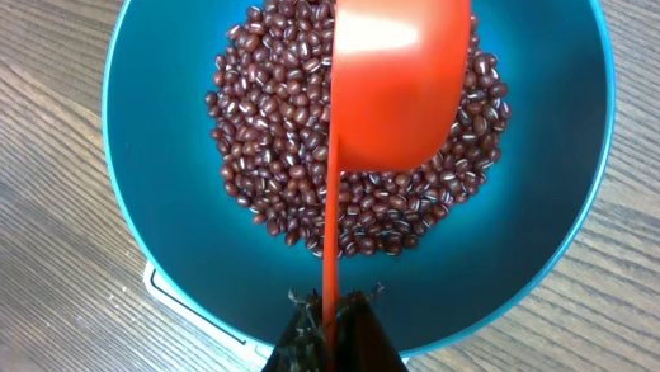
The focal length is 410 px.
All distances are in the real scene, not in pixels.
Q1. How far from point [164, 216] is point [72, 354]?
A1. 18.6 centimeters

Q2. Which is nearer to the camera, would you say: point [350, 227] or point [164, 216]?
A2. Point [164, 216]

Q3. Point [118, 306] — depth?
A3. 26.8 centimeters

